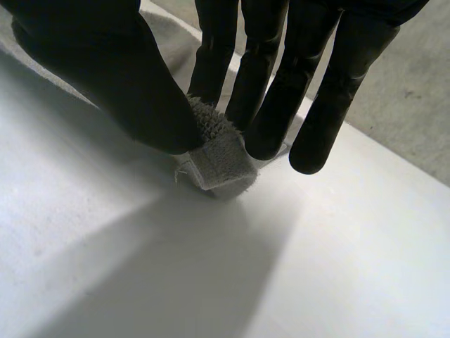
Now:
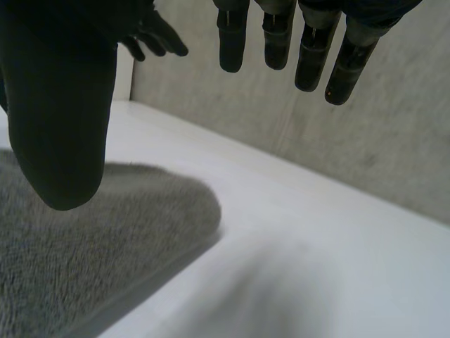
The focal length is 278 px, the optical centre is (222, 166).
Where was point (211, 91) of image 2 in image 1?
out of view
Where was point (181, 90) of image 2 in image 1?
out of view
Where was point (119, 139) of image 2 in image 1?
out of view
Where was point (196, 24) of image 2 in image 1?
out of view
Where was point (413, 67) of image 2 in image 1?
out of view
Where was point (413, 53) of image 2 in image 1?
out of view
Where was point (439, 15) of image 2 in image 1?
out of view
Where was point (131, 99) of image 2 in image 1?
out of view
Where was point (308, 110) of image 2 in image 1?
out of view
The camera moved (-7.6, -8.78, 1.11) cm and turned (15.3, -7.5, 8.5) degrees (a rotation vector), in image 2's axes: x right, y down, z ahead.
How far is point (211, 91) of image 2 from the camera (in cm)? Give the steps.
Match in image 1: out of view, so can't triangulate
Estimated depth ~ 79.4 cm
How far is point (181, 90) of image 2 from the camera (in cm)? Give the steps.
Match in image 1: out of view, so can't triangulate
Estimated depth ~ 85.4 cm
